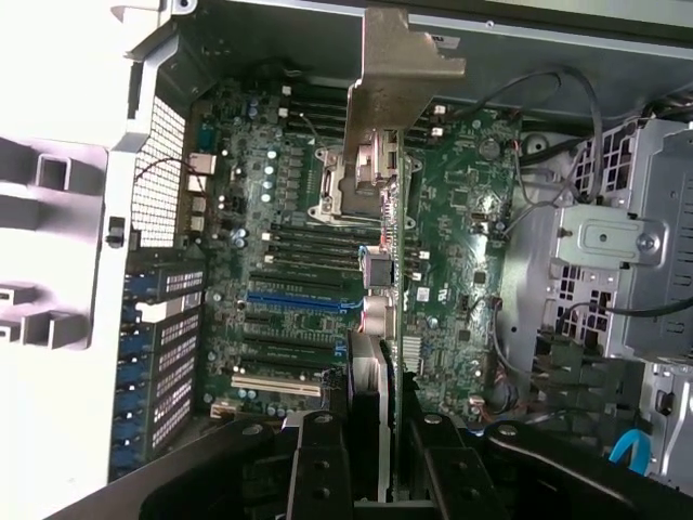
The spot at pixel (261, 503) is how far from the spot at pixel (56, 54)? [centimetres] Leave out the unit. 50.0
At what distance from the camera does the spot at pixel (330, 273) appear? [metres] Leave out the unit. 0.411
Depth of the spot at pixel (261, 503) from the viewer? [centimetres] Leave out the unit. 9.7
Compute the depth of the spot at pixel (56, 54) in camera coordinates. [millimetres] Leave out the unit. 423
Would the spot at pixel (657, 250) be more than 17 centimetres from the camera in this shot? yes
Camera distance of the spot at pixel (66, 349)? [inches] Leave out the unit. 17.0
